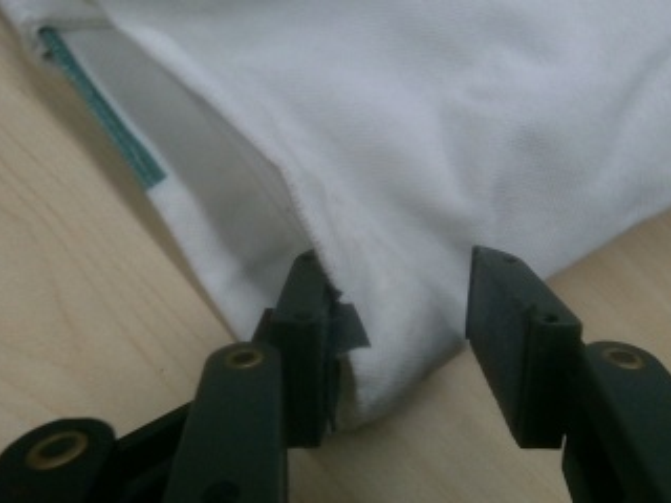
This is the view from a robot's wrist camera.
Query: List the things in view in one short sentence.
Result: A white cloth with a green stripe, a light wood-grain surface and the black fingers of a gripper are in view.
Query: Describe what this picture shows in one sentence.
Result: A black two-fingered gripper is at the edge of a folded white cloth that lies on a light wood-grain surface.
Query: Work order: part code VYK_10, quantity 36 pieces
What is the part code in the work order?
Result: The part code is VYK_10.
Query: the point at <441, 124> further than 7 cm from cam
Write 1 for yes and 0 for no.
Result: 1
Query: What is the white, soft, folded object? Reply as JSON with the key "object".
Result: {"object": "cloth"}
